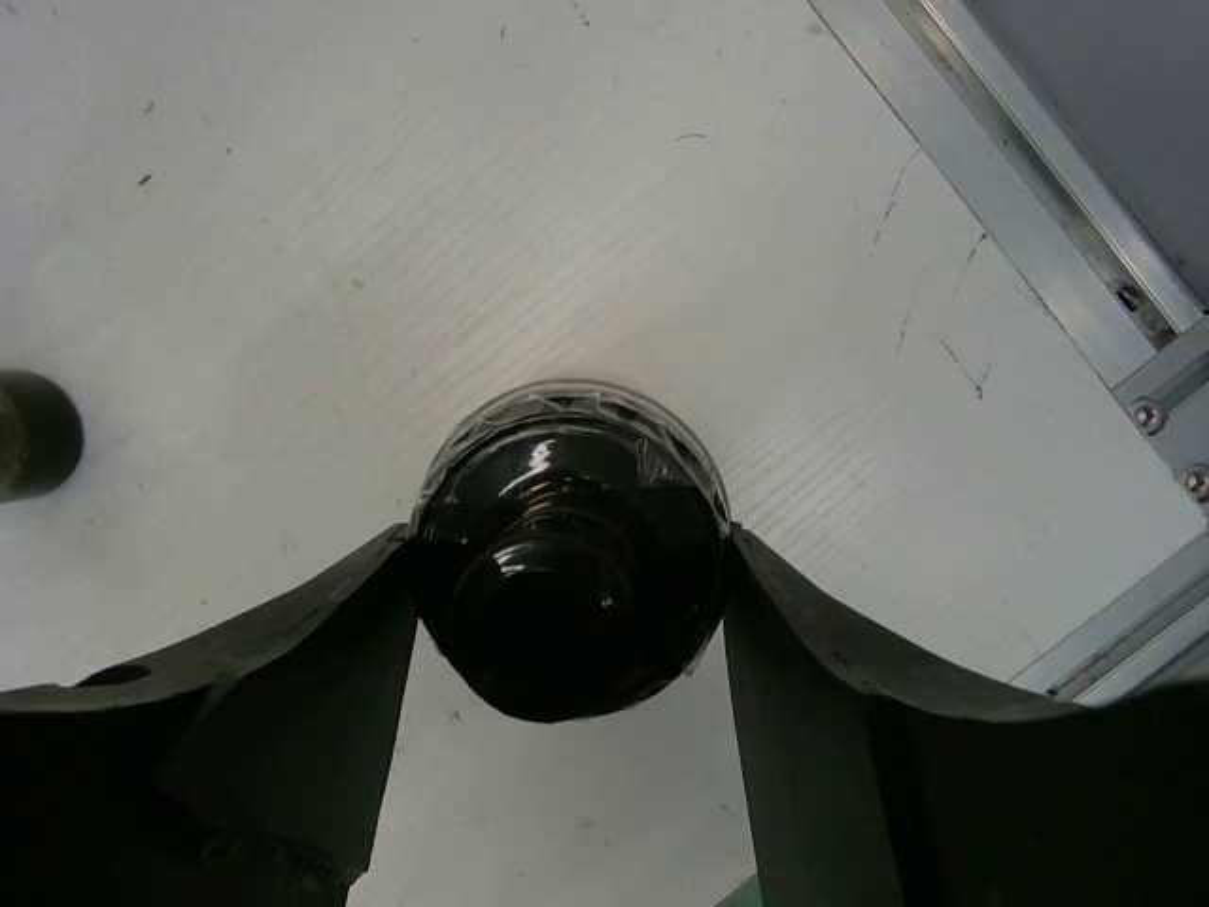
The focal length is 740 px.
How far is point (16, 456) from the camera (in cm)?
21.3
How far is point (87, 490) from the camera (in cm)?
23.8
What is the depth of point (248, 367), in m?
0.234
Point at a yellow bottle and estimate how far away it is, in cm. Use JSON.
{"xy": [29, 435], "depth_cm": 21.7}
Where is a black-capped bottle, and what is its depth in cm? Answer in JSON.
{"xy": [569, 569], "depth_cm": 11.0}
